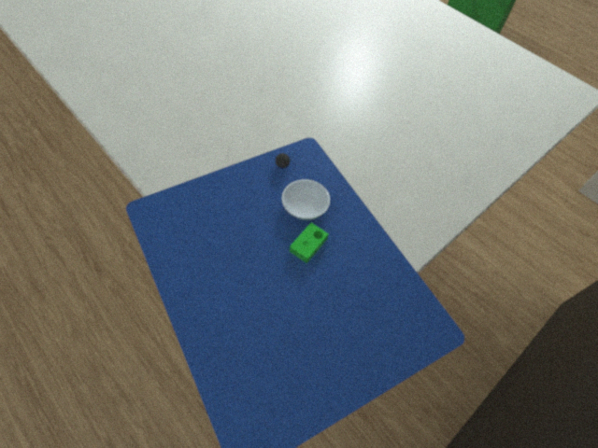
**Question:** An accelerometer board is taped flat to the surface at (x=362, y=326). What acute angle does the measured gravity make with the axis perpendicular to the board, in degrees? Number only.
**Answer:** 0

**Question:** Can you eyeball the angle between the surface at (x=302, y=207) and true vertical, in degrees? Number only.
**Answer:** 90

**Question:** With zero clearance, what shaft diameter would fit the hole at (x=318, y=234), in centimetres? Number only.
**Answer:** 1.7

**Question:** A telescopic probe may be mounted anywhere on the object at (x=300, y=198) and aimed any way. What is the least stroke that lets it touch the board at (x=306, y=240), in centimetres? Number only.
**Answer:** 0.6

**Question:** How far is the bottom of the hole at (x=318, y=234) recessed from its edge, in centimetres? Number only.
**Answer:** 1.3

